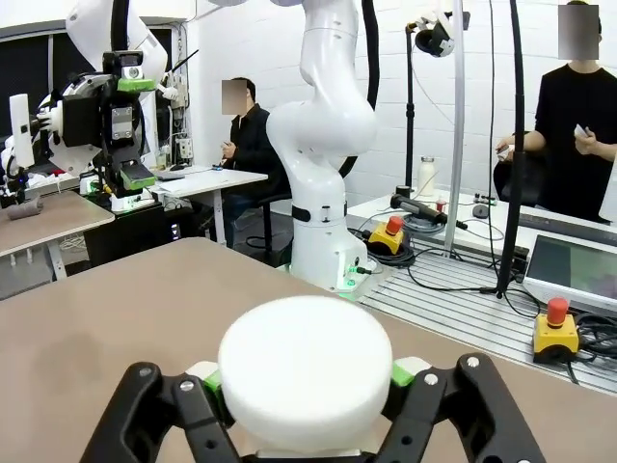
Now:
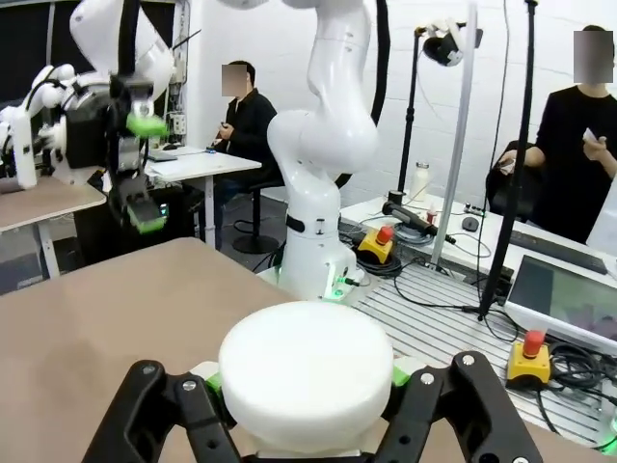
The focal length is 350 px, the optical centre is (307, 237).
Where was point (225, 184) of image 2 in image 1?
[233, 200]
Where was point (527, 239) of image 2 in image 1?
[539, 221]
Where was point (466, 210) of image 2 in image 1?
[475, 200]
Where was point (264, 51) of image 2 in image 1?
[263, 66]
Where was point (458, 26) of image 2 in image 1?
[446, 15]
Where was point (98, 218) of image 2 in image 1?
[109, 241]
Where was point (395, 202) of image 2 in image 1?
[403, 194]
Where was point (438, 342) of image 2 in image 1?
[457, 324]
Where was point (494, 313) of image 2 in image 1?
[512, 293]
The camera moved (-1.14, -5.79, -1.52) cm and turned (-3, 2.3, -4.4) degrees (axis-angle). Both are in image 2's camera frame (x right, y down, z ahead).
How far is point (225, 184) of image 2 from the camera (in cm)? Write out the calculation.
Same point in image 1: (233, 200)
Lens distortion: small
Corrected for the turn = (233, 200) rotated by (3, -2.3, 4.4) degrees = (221, 175)
Parallax in y = 175 − 184 = -9 px, too small to triangulate
Estimated depth ≈ 221.7 cm
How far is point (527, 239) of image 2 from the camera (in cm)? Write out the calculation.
Same point in image 1: (539, 221)
Lens distortion: too large to triangulate
Estimated depth ≈ 103.2 cm
